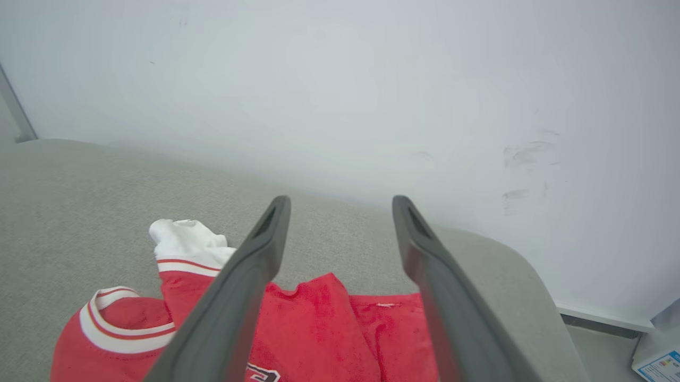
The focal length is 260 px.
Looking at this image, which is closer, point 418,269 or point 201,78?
point 418,269

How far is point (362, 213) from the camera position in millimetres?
465

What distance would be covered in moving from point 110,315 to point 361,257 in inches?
10.90

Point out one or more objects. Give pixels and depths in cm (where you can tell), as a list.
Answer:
- garment (330, 319): 25.8 cm
- printed box (659, 366)

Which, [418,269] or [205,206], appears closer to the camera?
[418,269]

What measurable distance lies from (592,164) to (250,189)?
0.656 m

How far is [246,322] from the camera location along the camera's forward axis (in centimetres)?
6.8

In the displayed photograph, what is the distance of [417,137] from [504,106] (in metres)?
0.163

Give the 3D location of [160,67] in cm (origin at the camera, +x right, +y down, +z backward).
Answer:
(-41.5, -28.1, -58.4)

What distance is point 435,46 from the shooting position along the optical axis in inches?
17.53

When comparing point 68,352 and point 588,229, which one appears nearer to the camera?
point 68,352

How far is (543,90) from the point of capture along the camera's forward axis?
0.440m

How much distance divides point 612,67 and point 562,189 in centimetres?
23.4

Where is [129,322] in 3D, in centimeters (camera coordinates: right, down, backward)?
(-18.1, 11.6, -21.4)

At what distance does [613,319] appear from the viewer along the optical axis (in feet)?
2.152

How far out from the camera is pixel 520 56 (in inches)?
16.68

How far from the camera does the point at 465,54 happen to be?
0.441 meters

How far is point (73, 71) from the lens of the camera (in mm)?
648
